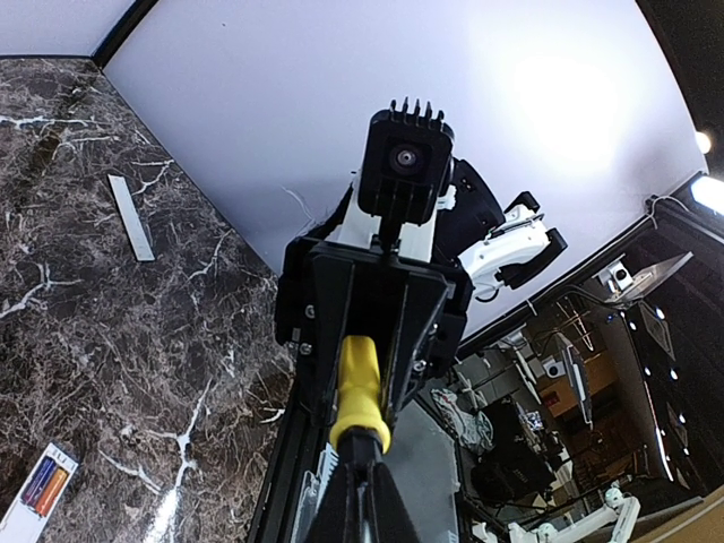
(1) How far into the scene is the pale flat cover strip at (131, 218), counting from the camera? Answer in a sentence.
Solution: It's 0.475 m away.
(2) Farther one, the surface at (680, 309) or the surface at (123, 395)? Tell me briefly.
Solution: The surface at (680, 309).
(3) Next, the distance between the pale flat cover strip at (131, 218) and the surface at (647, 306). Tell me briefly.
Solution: Around 5.446 m, point to point.
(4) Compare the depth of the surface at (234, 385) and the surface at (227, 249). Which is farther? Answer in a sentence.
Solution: It's the surface at (227, 249).
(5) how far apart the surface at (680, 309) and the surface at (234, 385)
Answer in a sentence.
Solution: I'd say 4.829 m.
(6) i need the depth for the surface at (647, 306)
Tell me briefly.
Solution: 4.006 m.
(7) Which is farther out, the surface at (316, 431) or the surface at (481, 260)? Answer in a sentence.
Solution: That's the surface at (316, 431).
